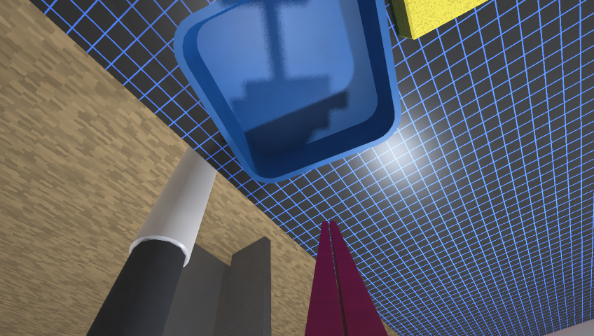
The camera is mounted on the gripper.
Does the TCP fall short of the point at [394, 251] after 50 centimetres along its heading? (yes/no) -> no
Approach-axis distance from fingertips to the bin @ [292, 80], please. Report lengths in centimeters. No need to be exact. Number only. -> 21
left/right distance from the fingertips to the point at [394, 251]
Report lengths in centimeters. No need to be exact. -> right: 17
